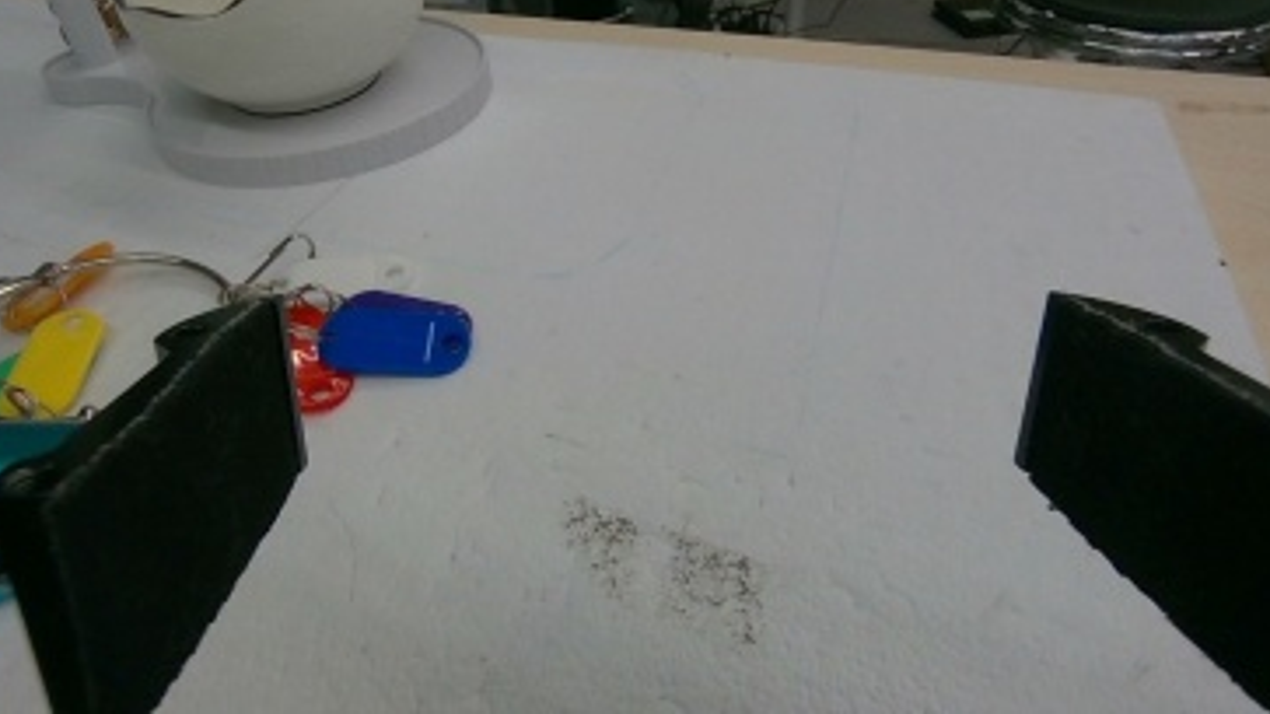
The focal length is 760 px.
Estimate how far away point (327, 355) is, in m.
0.232
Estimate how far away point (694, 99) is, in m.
0.363
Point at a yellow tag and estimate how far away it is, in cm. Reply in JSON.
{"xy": [54, 362], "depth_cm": 23.7}
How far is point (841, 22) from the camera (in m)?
2.068
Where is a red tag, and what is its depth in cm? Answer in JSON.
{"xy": [323, 386], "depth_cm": 23.0}
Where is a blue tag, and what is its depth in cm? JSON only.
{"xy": [393, 334], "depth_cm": 23.3}
